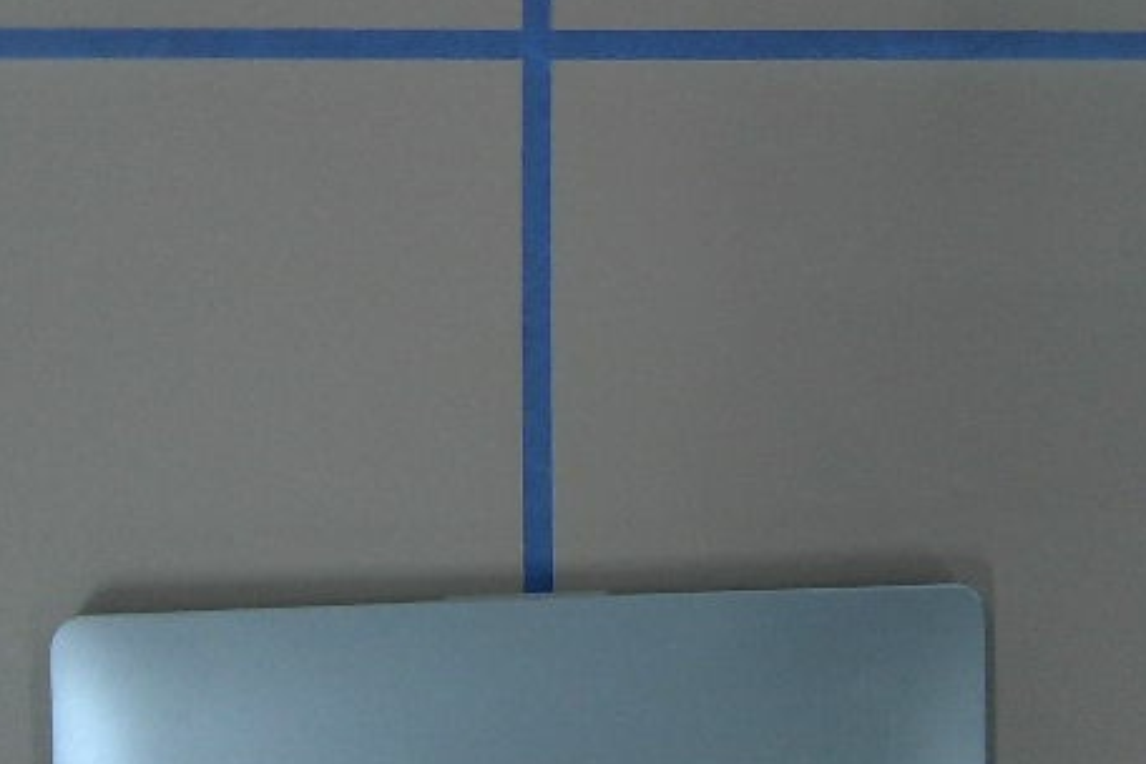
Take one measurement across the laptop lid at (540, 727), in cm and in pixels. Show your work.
Real size ≈ 29.6 cm
Edges: (54, 727), (983, 727)
Size in the image = 983 − 54 = 929 px
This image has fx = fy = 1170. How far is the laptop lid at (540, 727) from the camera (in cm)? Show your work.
Distance = focal length × real size ÷ size in the image = 1170 × 29.6 ÷ 929 = 37.3 cm
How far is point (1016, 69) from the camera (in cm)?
39.1
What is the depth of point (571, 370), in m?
0.383
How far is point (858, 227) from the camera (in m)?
0.388
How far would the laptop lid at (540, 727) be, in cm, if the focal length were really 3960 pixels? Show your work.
Distance = focal length × real size ÷ size in the image = 3960 × 29.6 ÷ 929 = 126.2 cm
